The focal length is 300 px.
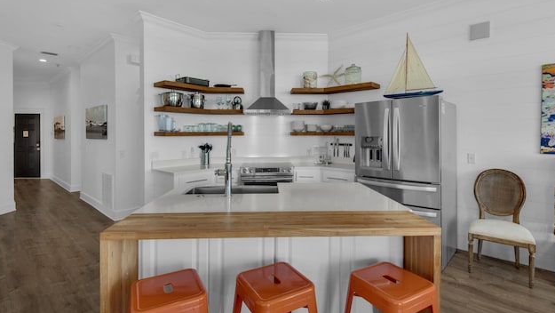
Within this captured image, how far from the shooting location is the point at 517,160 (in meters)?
3.17

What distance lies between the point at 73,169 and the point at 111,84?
355 centimetres

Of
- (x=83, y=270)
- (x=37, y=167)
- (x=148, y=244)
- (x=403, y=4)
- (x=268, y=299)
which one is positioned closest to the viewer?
(x=268, y=299)

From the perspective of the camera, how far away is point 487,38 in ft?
10.9

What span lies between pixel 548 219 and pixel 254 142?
3.75m

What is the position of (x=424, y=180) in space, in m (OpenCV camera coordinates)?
(1.54, 0.25, 3.14)

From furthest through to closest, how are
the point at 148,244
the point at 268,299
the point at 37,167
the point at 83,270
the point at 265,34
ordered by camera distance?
the point at 37,167, the point at 265,34, the point at 83,270, the point at 148,244, the point at 268,299

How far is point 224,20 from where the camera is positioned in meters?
4.27

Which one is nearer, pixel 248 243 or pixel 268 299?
pixel 268 299

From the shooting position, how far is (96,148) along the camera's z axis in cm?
554

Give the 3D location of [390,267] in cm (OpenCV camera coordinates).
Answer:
(61, 59, 161)

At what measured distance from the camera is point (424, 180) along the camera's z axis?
3.14 metres

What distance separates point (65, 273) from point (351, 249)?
2834 millimetres

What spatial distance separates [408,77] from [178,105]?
119 inches

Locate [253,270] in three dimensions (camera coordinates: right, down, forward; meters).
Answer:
(-0.12, 0.59, 1.55)

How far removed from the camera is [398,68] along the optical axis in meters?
3.65

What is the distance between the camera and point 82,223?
463 centimetres

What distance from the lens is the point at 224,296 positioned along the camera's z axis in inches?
67.9

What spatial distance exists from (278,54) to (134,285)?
4.20 metres

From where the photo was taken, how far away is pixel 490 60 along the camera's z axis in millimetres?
3321

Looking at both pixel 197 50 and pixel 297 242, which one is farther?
pixel 197 50

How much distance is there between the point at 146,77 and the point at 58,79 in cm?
573

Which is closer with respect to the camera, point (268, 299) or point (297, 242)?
point (268, 299)
